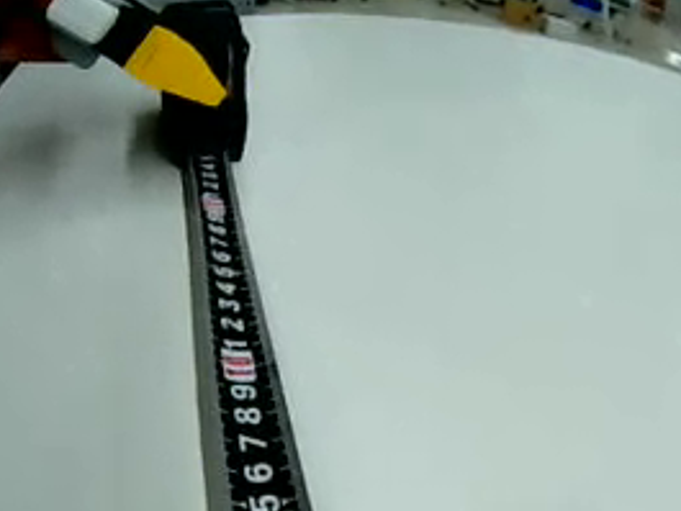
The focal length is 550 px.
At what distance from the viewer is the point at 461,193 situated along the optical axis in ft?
0.929

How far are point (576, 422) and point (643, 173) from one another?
0.254 m

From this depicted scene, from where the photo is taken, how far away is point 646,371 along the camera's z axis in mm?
198

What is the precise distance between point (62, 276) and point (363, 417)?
0.141 meters

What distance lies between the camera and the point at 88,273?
21.3cm

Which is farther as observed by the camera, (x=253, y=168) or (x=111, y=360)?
(x=253, y=168)

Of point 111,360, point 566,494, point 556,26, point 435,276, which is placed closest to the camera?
point 566,494

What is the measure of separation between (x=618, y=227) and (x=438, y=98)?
0.556 feet

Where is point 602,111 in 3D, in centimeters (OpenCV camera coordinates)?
(23.4, -14.2, 44.5)

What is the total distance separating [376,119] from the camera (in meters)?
0.350

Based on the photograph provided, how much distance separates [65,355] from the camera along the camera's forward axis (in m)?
0.177

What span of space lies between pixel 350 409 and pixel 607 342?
0.384ft

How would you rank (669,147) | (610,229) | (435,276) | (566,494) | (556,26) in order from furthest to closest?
(556,26)
(669,147)
(610,229)
(435,276)
(566,494)

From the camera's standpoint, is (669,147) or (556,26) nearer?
(669,147)

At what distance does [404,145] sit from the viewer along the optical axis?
32.2 centimetres

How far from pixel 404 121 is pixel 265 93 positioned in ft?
0.327

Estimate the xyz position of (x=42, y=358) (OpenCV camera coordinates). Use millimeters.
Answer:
(-109, 33, 175)

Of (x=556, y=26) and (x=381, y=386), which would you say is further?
(x=556, y=26)

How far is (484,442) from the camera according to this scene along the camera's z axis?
164 millimetres

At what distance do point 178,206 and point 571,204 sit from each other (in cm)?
21.2

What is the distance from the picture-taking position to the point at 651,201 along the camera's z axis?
0.318 metres

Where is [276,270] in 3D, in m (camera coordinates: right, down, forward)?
(-0.026, 0.006, 0.220)

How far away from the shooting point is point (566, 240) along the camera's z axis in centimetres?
26.3
